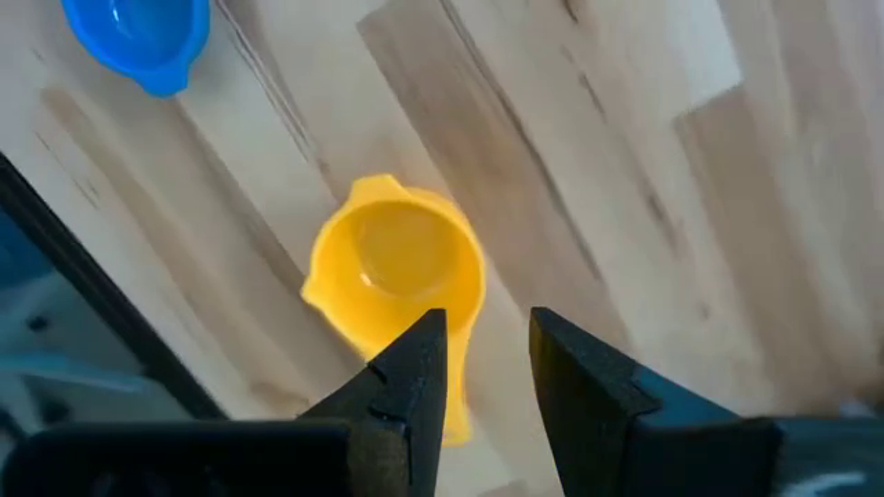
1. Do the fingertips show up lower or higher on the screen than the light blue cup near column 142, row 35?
Lower.
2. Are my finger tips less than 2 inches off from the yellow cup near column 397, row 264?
No.
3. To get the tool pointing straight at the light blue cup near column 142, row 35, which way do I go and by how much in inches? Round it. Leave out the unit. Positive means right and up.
-5, 3
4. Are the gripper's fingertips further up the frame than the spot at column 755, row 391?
Yes.
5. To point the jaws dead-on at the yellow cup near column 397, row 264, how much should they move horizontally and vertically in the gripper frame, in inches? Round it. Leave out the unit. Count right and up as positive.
-1, -1
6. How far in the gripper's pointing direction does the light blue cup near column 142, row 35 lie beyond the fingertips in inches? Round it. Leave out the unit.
4
